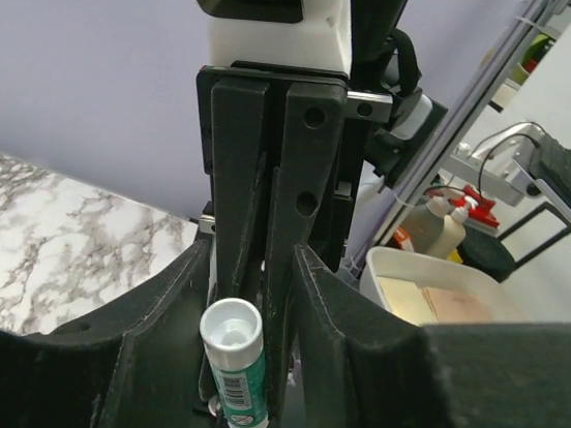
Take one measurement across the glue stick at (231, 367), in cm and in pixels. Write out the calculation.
True span ~ 1.7 cm
Endpoints: (213, 369), (264, 366)
Span in the image = sqrt((264 - 213)**2 + (369 - 366)**2) = 51 px
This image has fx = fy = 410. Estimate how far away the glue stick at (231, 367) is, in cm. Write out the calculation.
Depth = focal length * true span / span in the image = 410 * 1.7 / 51 = 13.7 cm
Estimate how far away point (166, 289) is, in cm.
9.7
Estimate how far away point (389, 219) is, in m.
0.76
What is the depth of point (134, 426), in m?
0.07
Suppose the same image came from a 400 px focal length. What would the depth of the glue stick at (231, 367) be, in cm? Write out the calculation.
Depth = focal length * true span / span in the image = 400 * 1.7 / 51 = 13.3 cm
